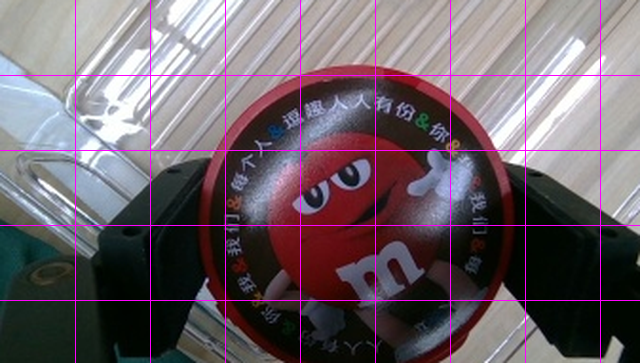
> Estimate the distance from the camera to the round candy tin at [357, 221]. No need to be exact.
Measured from the camera, the round candy tin at [357, 221] is 7 centimetres away.
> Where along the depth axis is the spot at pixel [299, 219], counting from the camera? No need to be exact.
The spot at pixel [299, 219] appears at a camera distance of 7 centimetres.
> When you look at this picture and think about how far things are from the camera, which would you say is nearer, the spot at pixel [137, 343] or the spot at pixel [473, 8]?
In the comparison between the spot at pixel [137, 343] and the spot at pixel [473, 8], the closer to the camera is the spot at pixel [137, 343].
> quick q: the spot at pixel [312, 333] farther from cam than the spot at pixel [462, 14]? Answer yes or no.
No
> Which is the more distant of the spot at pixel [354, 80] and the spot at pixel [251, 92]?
Comparing the spot at pixel [251, 92] and the spot at pixel [354, 80], the more distant object is the spot at pixel [251, 92].
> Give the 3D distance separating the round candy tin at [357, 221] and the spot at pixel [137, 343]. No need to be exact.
The direct distance between the round candy tin at [357, 221] and the spot at pixel [137, 343] works out to 4 centimetres.
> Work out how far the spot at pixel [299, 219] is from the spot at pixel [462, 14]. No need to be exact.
The vector from the spot at pixel [299, 219] to the spot at pixel [462, 14] has a length of 14 centimetres.
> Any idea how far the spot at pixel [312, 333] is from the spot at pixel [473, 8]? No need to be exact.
The spot at pixel [473, 8] lies at a distance from the spot at pixel [312, 333] of about 15 centimetres.
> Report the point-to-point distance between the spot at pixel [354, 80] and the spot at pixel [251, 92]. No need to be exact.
The real-world distance between the spot at pixel [354, 80] and the spot at pixel [251, 92] is approximately 10 centimetres.
